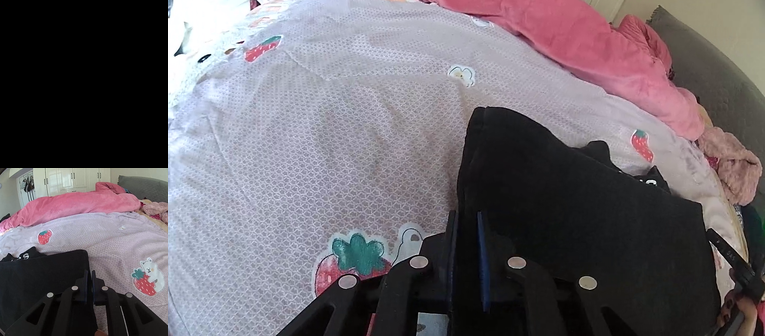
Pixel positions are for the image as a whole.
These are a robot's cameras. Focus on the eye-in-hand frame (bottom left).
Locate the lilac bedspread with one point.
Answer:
(116, 245)

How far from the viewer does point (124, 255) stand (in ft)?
0.55

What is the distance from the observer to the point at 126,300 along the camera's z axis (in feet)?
0.18

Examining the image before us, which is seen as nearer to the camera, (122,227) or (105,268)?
(105,268)

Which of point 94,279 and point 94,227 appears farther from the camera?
point 94,227

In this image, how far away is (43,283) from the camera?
120 millimetres

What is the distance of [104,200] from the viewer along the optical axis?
0.32 metres

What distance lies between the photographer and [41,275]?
13.2 centimetres

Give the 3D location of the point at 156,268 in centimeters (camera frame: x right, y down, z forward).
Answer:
(17.2, 4.0, 12.8)

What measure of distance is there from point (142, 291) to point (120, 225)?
0.25 meters

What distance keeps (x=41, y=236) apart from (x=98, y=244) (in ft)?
0.64

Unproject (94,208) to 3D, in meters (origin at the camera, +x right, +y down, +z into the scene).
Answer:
(0.046, -0.199, 0.325)

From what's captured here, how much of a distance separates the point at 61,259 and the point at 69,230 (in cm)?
13.5

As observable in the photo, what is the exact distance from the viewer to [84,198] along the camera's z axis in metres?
0.30

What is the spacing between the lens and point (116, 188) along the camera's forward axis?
2.263 ft

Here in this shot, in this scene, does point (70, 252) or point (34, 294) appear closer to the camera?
point (34, 294)

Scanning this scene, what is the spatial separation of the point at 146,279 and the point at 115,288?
2.91 inches

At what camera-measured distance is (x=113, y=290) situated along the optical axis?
0.07 metres

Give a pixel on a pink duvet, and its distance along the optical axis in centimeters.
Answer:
(77, 205), 30.3 centimeters

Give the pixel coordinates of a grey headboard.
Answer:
[155, 190]
